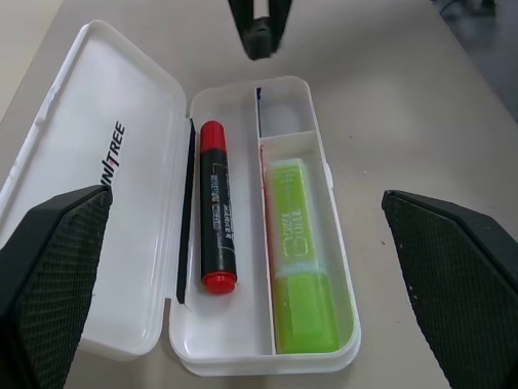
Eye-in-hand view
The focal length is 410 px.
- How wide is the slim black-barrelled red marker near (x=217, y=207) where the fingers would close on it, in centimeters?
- 1.8 cm.
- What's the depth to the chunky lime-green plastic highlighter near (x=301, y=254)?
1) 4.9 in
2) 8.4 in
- 2
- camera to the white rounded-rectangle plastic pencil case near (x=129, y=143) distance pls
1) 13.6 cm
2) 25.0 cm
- 2
